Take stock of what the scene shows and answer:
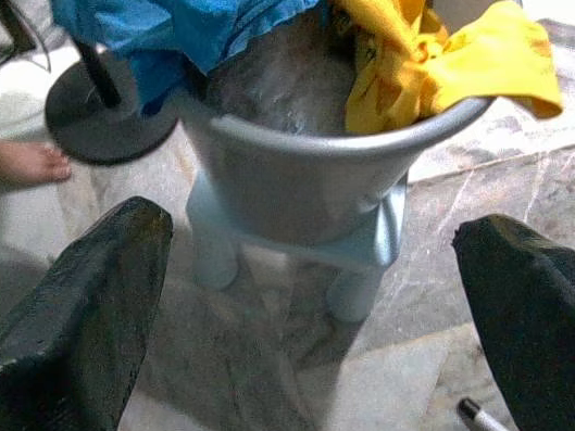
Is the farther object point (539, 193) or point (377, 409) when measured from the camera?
point (539, 193)

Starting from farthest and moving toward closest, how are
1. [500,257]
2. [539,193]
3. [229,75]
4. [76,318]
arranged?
[539,193] → [229,75] → [500,257] → [76,318]

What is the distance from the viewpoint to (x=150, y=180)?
94.2 cm

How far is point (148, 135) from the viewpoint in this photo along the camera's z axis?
957mm

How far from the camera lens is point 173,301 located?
0.853 metres

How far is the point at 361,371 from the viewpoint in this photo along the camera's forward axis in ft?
2.673

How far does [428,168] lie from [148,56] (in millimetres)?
804

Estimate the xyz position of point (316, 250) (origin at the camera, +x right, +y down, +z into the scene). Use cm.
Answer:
(4.1, 4.9, 61.4)

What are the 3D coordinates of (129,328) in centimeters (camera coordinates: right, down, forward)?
(-2.8, 2.0, 7.8)

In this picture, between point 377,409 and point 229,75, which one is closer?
point 229,75

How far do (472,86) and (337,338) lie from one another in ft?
2.002

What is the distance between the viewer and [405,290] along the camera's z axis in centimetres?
87.4

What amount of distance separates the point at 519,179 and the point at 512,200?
0.187 feet

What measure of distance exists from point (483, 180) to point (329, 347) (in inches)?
19.88

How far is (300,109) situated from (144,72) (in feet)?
0.442

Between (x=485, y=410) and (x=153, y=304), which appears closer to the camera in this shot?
(x=153, y=304)

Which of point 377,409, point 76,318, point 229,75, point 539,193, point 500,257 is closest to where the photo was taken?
point 76,318

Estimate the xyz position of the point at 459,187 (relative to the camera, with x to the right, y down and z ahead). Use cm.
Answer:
(37.8, -6.2, 96.8)

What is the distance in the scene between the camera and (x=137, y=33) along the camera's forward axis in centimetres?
27.8

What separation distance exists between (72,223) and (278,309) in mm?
468

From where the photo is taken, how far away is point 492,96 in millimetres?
318

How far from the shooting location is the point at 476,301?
9.5 cm

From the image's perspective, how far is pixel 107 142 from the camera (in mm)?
949
